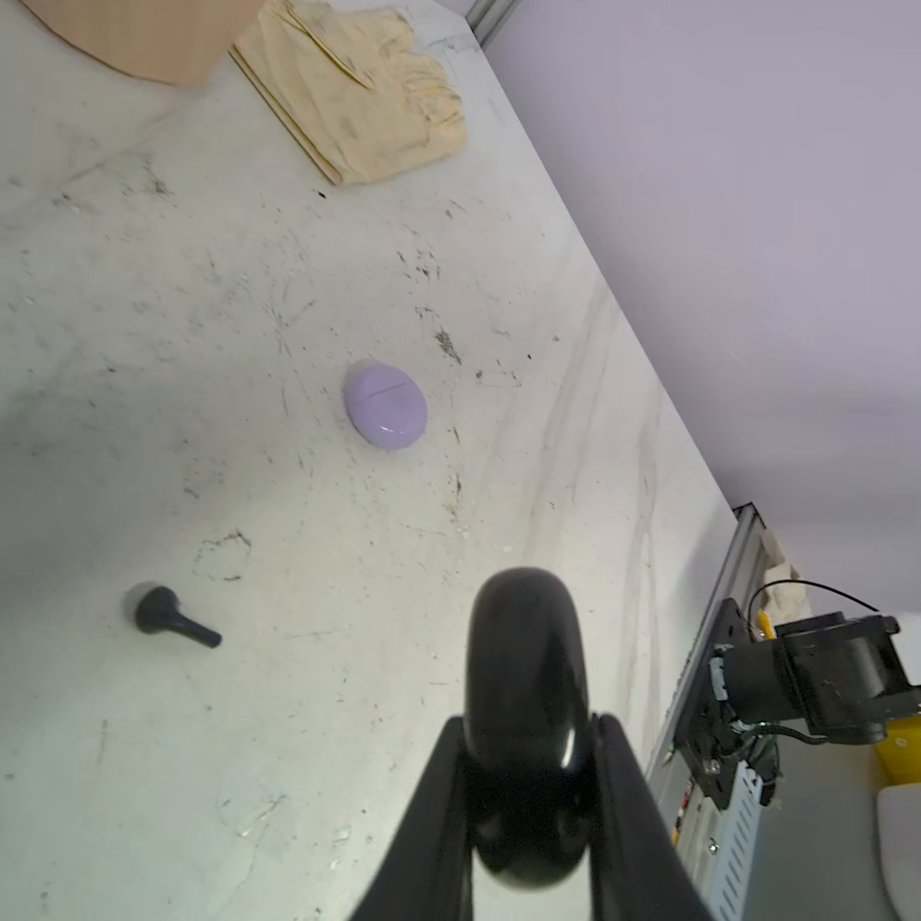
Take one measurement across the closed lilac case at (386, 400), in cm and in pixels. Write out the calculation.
Real span ≈ 4.5 cm
Opposite edges: (355, 428), (412, 379)
Apparent span = √((412 - 355)² + (428 - 379)²) = 75 px
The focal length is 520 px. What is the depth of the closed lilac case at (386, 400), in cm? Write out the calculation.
Depth = focal length × real span / apparent span = 520 × 4.5 / 75 = 31.2 cm
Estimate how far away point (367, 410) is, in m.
0.297
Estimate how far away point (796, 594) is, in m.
0.675
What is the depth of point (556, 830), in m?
0.077
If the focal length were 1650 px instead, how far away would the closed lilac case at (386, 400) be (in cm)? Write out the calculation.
Depth = focal length × real span / apparent span = 1650 × 4.5 / 75 = 99.0 cm
